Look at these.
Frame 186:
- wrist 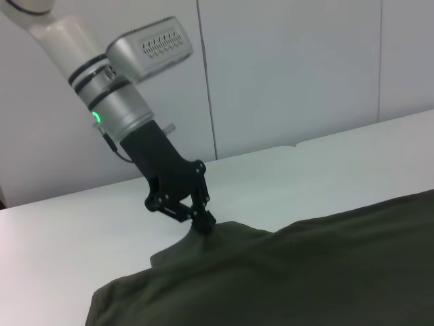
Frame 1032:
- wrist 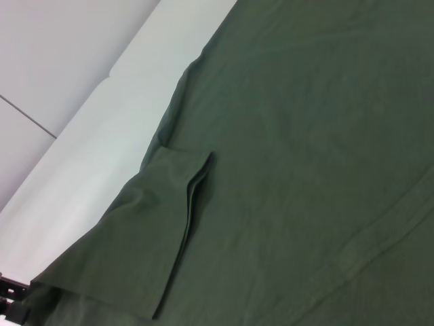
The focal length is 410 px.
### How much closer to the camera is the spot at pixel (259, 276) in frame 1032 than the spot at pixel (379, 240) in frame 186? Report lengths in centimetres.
17.6 centimeters

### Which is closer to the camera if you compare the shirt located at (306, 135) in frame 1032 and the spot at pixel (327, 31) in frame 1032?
The shirt located at (306, 135) in frame 1032

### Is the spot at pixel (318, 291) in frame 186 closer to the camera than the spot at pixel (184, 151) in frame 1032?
Yep

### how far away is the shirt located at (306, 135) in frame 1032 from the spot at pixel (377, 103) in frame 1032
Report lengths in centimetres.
Around 6.5 centimeters

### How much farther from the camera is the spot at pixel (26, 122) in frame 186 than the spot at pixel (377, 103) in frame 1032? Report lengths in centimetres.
38.2 centimeters

